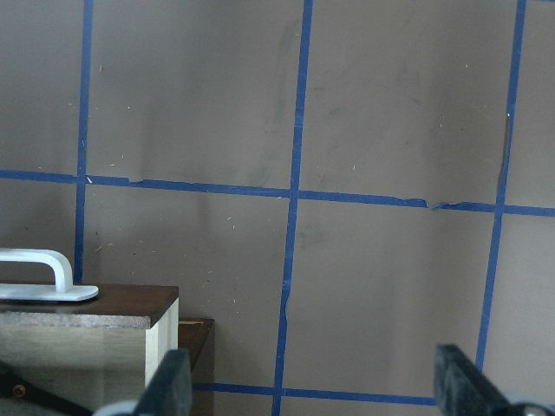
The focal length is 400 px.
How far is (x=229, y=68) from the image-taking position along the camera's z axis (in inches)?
17.67

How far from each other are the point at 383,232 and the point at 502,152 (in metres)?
0.163

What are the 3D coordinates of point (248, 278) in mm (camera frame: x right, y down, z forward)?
(-35, 81, 472)

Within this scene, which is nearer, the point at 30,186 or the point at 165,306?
the point at 165,306

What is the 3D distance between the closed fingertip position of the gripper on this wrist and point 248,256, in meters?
0.313

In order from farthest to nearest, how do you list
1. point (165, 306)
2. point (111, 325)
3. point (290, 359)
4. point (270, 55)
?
1. point (290, 359)
2. point (270, 55)
3. point (165, 306)
4. point (111, 325)

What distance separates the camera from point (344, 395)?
1.594 feet

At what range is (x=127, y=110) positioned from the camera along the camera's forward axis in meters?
0.453

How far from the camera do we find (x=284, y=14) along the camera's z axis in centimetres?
44.3

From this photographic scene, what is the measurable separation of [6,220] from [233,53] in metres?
0.325

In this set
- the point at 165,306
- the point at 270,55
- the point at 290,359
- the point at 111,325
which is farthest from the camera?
the point at 290,359

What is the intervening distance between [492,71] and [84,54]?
45.6cm

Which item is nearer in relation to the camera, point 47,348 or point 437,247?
point 47,348

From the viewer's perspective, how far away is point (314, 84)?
17.74 inches

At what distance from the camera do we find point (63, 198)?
463 millimetres

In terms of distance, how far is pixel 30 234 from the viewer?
0.467 meters

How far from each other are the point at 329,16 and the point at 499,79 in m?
0.204

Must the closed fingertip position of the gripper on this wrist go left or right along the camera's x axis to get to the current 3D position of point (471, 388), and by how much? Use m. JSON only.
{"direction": "right", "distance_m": 0.044}

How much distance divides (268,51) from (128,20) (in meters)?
0.158

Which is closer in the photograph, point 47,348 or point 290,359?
point 47,348

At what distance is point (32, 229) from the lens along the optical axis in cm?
46.6

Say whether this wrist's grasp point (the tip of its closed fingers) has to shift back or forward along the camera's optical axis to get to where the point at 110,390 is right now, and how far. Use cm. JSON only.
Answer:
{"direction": "forward", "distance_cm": 18.9}

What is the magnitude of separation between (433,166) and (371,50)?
0.148m

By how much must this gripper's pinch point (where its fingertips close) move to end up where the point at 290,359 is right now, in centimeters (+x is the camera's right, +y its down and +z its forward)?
(0.1, 12.1, 32.1)

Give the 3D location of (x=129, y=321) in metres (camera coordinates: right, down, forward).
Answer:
(-0.111, 0.083, 0.301)

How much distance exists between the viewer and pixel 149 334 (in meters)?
0.313

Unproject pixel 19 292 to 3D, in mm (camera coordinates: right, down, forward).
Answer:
(-218, 70, 338)
